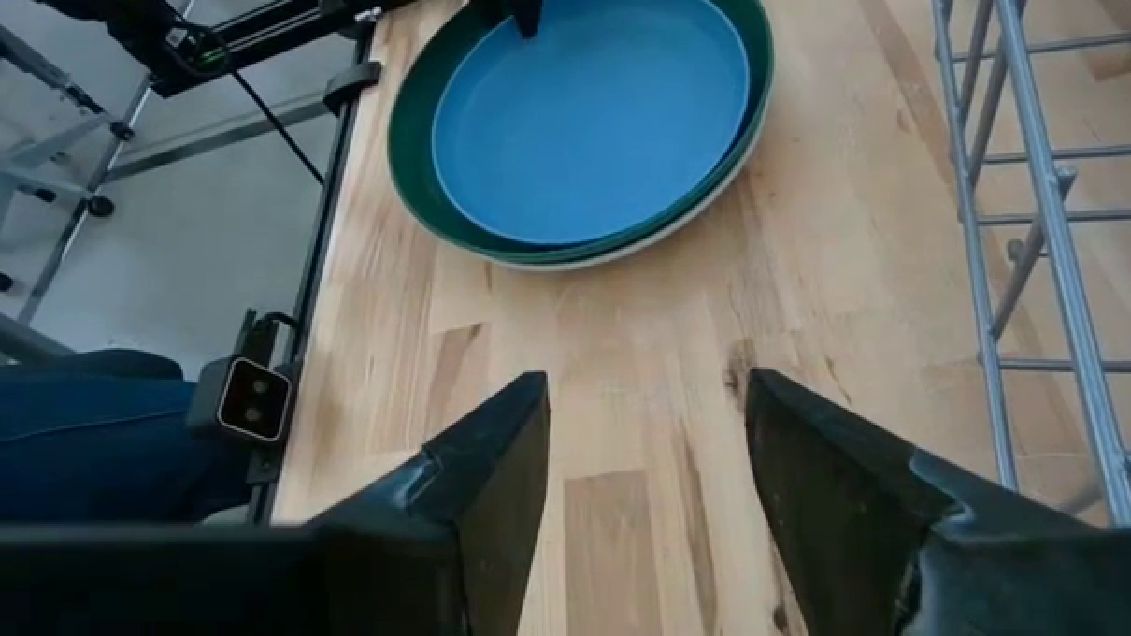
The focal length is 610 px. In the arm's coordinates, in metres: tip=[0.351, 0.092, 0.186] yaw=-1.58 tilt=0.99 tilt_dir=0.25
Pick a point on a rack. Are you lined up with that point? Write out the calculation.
Rack: pixel (1049, 223)
Where the gripper would land if it went straight down: (781, 573)
Gap right in the image ≈ 0.083 m
Gap up in the image ≈ 0.043 m
Image right, in the arm's axes = (cos(yaw), sin(yaw)) = (cos(-1.58), sin(-1.58)) = (-0.009, -1.000)
Image up, in the arm's axes = (-sin(yaw), cos(yaw)) = (1.000, -0.009)
Move = gap right × image right + gap up × image up = 0.083 × (-0.009, -1.000) + 0.043 × (1.000, -0.009) = (0.042, -0.083) m
Goal = tip + move = (0.351, 0.092) + (0.042, -0.083) = (0.393, 0.009) m
Distance to move = √(0.042² + (-0.083)²) = 0.093 m
Lined up (within 0.02 m)? 0.093 ≥ 0.02, so no
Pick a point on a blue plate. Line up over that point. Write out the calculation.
Blue plate: pixel (587, 120)
Where the gripper would land if it went straight down: (781, 573)
Gap right in the image ≈ -0.077 m
Gap up in the image ≈ 0.275 m
Image right, in the arm's axes = (cos(yaw), sin(yaw)) = (cos(-1.58), sin(-1.58)) = (-0.009, -1.000)
Image up, in the arm's axes = (-sin(yaw), cos(yaw)) = (1.000, -0.009)
Move = gap right × image right + gap up × image up = -0.077 × (-0.009, -1.000) + 0.275 × (1.000, -0.009) = (0.276, 0.075) m
Goal = tip + move = (0.351, 0.092) + (0.276, 0.075) = (0.627, 0.167) m
Distance to move = √(0.276² + 0.075²) = 0.286 m
Lined up already (within 0.02 m)? 0.286 ≥ 0.02, so no
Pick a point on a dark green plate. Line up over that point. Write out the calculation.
Dark green plate: pixel (442, 216)
Where the gripper would land if it went straight down: (781, 573)
Gap right in the image ≈ -0.168 m
Gap up in the image ≈ 0.207 m
Image right, in the arm's axes = (cos(yaw), sin(yaw)) = (cos(-1.58), sin(-1.58)) = (-0.009, -1.000)
Image up, in the arm's axes = (-sin(yaw), cos(yaw)) = (1.000, -0.009)
Move = gap right × image right + gap up × image up = -0.168 × (-0.009, -1.000) + 0.207 × (1.000, -0.009) = (0.209, 0.166) m
Goal = tip + move = (0.351, 0.092) + (0.209, 0.166) = (0.560, 0.258) m
Distance to move = √(0.209² + 0.166²) = 0.267 m
Lined up already (within 0.02 m)? 0.267 ≥ 0.02, so no
